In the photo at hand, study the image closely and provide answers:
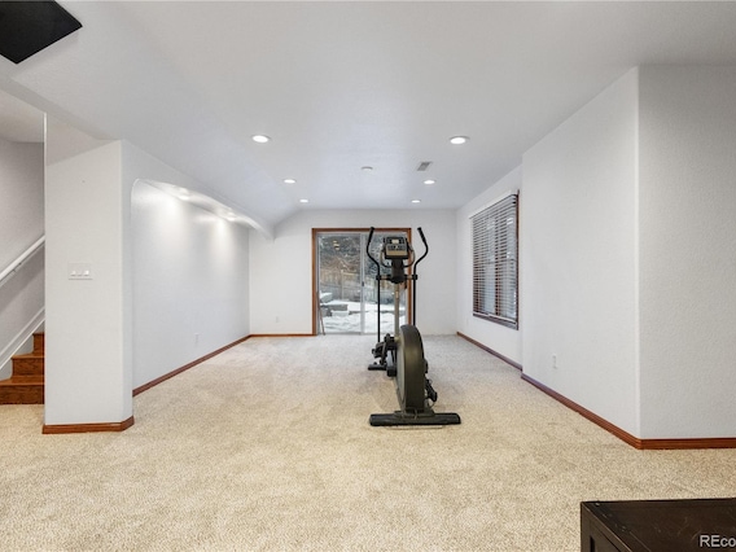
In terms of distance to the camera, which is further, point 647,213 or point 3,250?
point 3,250

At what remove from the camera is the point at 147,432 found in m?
2.86

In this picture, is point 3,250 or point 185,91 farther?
point 3,250

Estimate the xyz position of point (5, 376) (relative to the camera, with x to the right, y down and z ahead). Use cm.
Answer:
(-343, 95, 371)

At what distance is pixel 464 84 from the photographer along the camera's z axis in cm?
265

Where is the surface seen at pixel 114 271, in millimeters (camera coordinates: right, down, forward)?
(-1858, -34, 2865)

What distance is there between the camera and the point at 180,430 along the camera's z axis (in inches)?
114

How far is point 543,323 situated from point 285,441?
257cm

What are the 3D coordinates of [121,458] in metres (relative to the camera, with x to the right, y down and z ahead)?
(-1.54, 1.14, 2.44)

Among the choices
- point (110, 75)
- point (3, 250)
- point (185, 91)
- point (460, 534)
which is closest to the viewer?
point (460, 534)

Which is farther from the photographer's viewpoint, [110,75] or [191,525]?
[110,75]

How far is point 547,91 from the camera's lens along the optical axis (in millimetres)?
2762

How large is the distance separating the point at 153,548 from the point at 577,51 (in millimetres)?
3275

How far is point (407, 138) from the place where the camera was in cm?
366

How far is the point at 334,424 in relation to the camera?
2991 mm

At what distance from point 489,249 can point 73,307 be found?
5.03 metres

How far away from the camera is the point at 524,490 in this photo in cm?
202

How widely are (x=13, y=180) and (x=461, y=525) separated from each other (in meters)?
4.87

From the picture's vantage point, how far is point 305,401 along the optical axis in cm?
358

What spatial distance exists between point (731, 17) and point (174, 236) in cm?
487

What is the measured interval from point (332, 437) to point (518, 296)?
3058mm

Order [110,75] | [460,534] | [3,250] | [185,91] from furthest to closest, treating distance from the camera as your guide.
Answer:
1. [3,250]
2. [185,91]
3. [110,75]
4. [460,534]

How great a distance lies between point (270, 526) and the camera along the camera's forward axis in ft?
5.72
